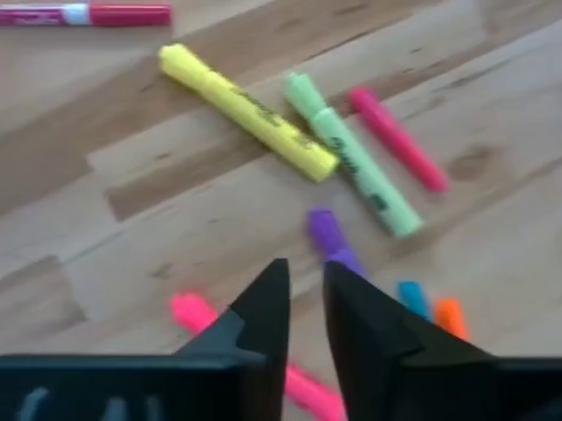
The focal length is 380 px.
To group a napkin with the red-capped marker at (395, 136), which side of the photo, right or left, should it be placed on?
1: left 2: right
2: right
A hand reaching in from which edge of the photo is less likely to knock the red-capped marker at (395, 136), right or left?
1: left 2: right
1: left
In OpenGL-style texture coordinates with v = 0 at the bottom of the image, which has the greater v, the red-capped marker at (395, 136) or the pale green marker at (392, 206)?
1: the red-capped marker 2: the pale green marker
1: the red-capped marker
